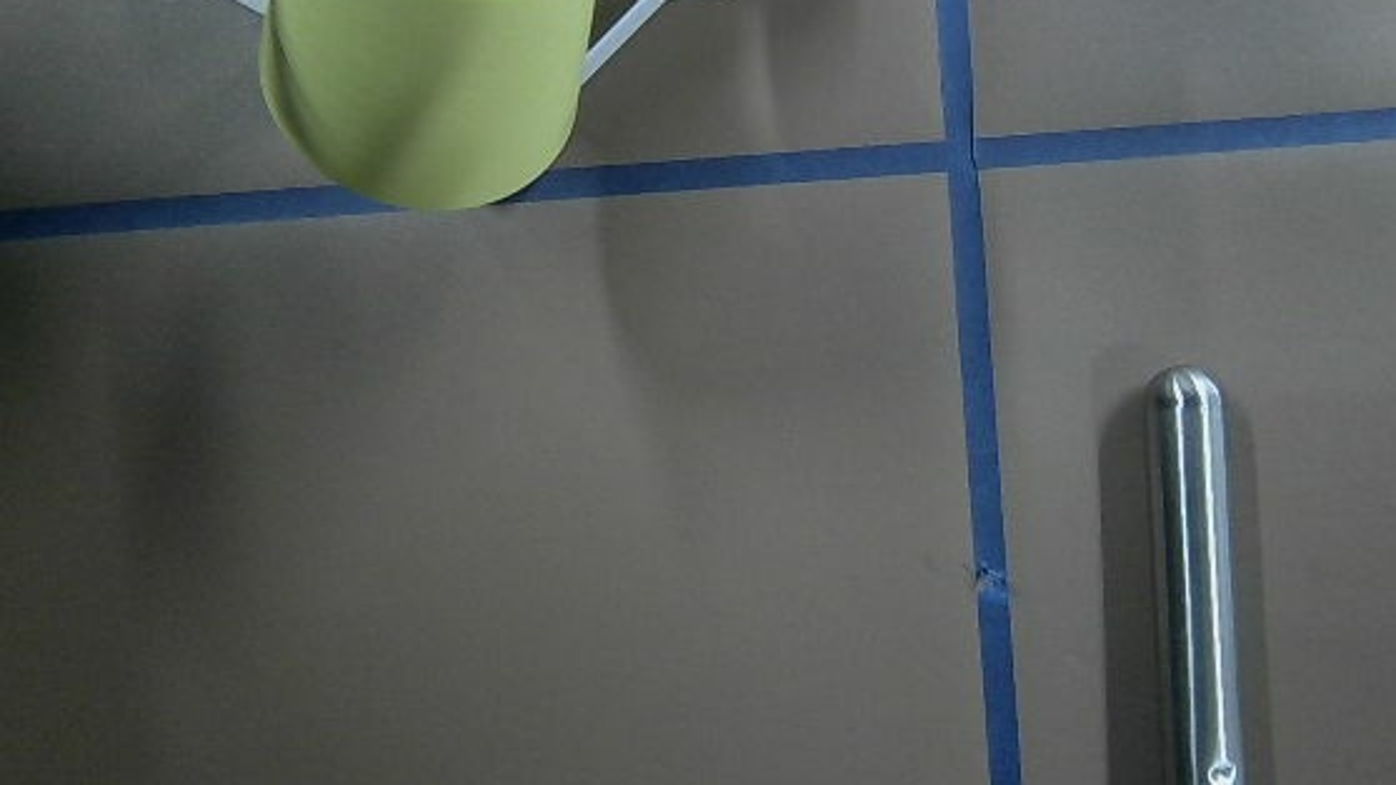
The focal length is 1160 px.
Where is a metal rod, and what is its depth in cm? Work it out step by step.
Position in the image: (1187, 401)
Opposite edges: (1167, 639), (1235, 636)
Apparent size = √((1235 - 1167)² + (639 - 636)²) = 68 px
Physical size ≈ 1.9 cm
Distance from the camera = focal length · physical size / apparent size = 1160 · 1.9 / 68 = 32.4 cm
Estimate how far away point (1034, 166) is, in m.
0.364
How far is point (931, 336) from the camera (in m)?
0.364
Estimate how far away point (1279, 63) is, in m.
0.362
